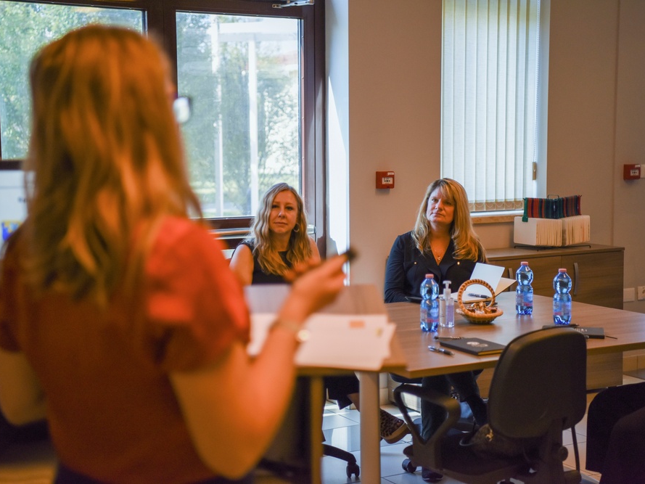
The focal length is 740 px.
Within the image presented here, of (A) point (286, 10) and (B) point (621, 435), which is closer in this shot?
(B) point (621, 435)

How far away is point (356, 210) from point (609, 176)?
219cm

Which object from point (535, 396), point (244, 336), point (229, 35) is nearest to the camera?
point (244, 336)

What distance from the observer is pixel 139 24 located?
168 inches

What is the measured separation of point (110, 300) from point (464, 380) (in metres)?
2.56

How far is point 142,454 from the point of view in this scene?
1.03 m

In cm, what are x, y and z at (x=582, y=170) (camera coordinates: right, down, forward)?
(191, -52, 544)

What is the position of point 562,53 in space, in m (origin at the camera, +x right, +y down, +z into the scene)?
(1.71, -1.34, 5.27)

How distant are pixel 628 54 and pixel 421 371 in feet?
13.3

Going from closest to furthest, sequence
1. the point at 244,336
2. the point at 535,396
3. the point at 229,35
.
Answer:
the point at 244,336, the point at 535,396, the point at 229,35

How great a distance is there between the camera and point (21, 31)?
13.1ft

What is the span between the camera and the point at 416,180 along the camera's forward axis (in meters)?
4.78

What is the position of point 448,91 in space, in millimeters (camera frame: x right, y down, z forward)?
(839, -999, 4923)

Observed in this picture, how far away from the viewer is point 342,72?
4555 millimetres

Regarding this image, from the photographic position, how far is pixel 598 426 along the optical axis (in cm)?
309

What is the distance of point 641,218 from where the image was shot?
18.7 ft

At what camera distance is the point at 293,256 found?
150 inches

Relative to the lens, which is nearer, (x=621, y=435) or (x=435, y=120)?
(x=621, y=435)

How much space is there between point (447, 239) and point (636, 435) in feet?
5.15

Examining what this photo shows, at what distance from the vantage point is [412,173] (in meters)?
4.76

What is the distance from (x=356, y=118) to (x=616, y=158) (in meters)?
2.24

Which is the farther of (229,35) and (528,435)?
(229,35)

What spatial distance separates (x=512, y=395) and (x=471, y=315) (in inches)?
28.9
